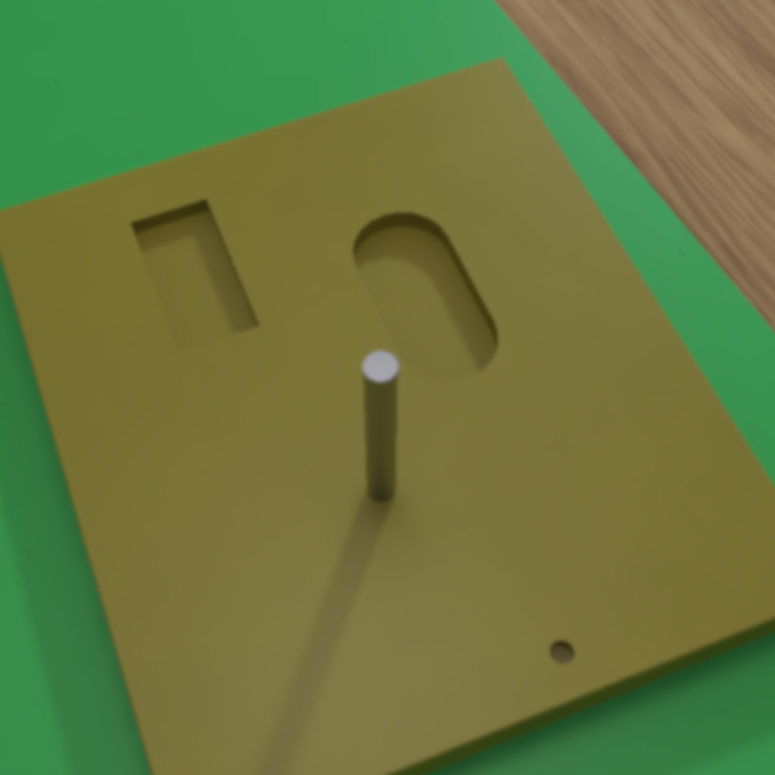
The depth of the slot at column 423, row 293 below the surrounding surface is 0.007 metres.
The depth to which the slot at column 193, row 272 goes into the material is 0.006 metres.
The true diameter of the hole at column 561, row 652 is 0.006 metres.
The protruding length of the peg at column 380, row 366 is 0.062 metres.
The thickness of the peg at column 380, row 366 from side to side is 0.008 metres.
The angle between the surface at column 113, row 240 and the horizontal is 0°.
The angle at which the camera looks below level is 60°.
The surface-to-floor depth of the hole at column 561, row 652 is 0.004 metres.
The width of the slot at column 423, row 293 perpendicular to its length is 0.029 metres.
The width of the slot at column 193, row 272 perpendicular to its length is 0.024 metres.
